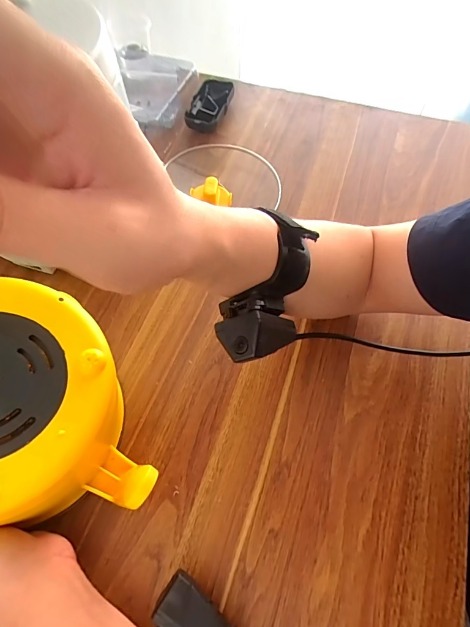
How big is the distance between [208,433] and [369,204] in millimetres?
360

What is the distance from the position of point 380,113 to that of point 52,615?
0.716m

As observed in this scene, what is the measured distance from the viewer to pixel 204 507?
1.020 ft

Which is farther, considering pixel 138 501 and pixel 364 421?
pixel 364 421

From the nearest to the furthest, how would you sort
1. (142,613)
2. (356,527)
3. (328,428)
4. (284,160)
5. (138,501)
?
(138,501)
(142,613)
(356,527)
(328,428)
(284,160)

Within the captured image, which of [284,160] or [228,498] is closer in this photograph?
[228,498]

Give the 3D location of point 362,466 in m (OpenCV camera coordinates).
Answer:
(0.115, 0.137, 0.325)

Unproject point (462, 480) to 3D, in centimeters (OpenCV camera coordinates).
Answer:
(20.1, 14.7, 31.9)

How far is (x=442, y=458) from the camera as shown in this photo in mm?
328

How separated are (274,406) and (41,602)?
0.223m

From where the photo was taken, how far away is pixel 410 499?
313 mm

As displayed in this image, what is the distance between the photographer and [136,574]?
0.954 ft

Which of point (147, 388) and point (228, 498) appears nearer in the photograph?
point (228, 498)

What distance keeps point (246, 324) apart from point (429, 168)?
445 millimetres

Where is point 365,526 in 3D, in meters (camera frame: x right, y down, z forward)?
(0.109, 0.179, 0.303)

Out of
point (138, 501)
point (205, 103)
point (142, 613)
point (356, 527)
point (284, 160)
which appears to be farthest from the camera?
point (205, 103)

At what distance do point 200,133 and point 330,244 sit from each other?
14.52 inches

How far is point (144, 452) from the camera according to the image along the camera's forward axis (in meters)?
0.332

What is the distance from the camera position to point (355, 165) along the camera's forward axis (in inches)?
20.50

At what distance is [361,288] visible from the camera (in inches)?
12.37

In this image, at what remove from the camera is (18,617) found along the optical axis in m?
0.218

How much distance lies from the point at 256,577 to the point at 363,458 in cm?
13.3

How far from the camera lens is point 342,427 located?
0.341m
